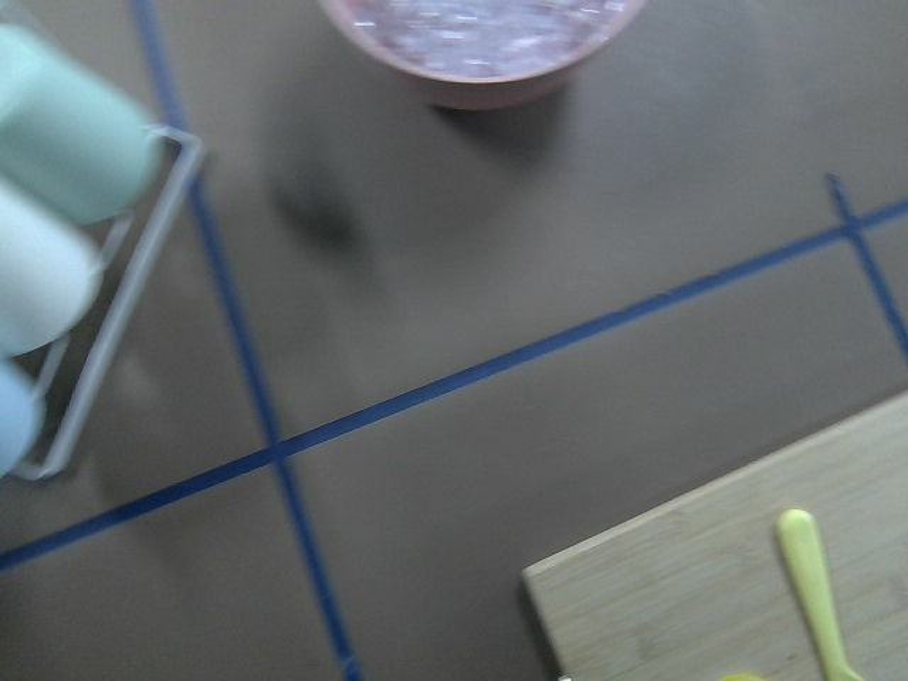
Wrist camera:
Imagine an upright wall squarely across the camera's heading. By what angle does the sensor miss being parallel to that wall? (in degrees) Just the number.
81
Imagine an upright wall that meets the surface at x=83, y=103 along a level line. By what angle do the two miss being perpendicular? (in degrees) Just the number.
65
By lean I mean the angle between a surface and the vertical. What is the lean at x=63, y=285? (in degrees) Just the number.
22
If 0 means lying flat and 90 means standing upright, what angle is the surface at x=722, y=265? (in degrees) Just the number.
0
